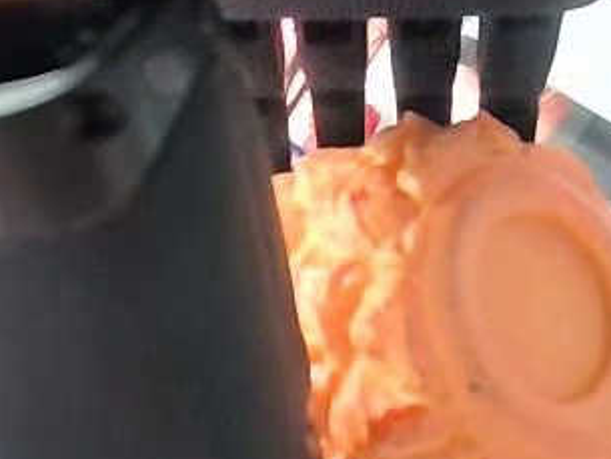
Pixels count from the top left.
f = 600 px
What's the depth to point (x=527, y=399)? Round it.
4 inches
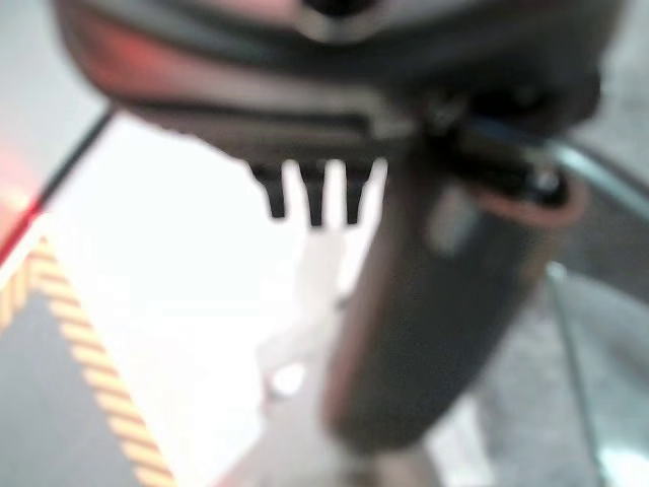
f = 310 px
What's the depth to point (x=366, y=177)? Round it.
5 inches
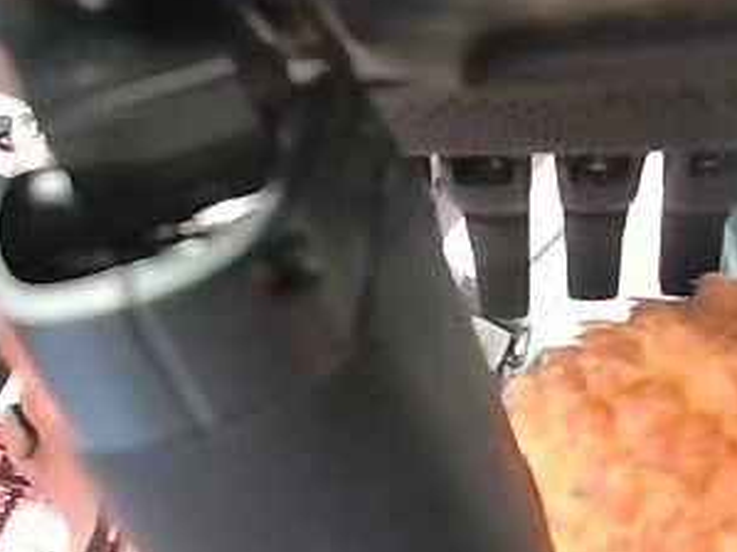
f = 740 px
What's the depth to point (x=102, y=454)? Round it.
2 inches
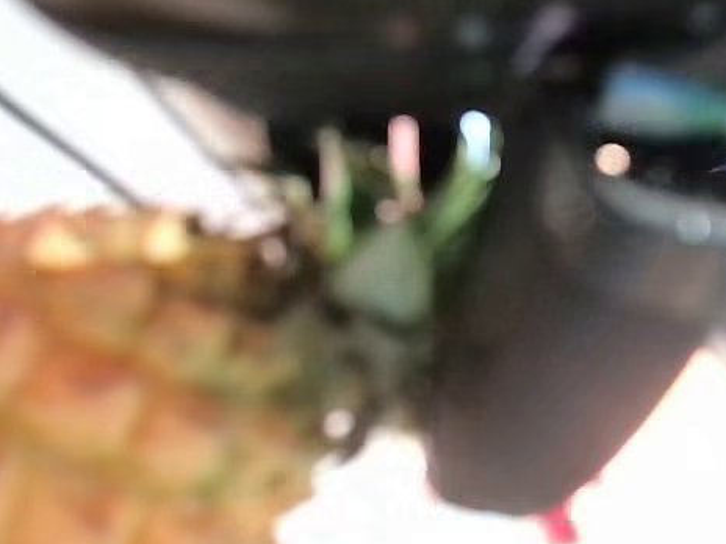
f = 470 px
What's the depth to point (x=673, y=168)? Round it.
2 inches
